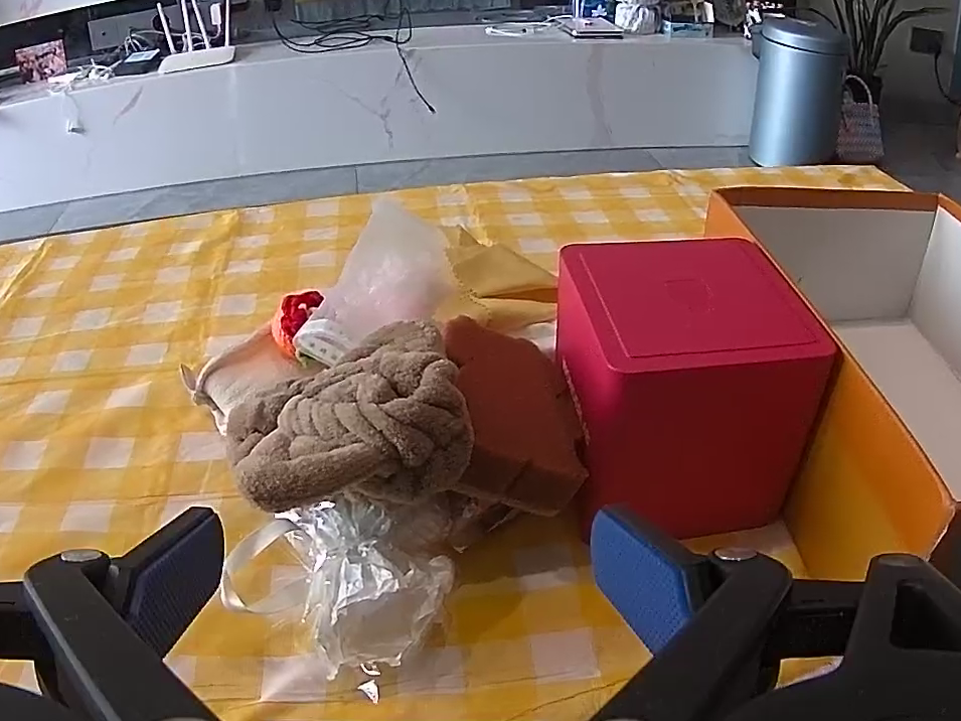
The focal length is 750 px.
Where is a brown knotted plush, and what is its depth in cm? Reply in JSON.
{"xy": [382, 424], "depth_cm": 29.1}
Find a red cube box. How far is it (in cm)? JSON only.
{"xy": [695, 365], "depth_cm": 30.6}
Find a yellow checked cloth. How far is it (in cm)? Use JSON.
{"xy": [13, 415], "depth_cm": 48.1}
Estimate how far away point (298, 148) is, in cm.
184.1
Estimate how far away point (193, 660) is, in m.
0.32
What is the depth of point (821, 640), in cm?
8.5
